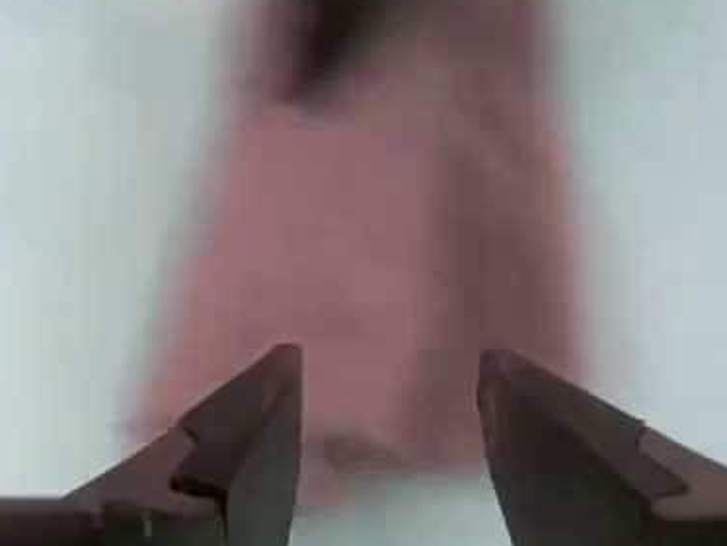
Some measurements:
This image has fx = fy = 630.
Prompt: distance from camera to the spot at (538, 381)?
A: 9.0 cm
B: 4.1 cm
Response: A: 9.0 cm

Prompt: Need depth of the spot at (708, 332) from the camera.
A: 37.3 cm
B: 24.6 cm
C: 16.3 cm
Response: B: 24.6 cm

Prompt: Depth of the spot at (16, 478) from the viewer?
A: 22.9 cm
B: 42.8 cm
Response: A: 22.9 cm

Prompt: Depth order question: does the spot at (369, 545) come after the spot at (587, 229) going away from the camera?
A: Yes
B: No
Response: B: No

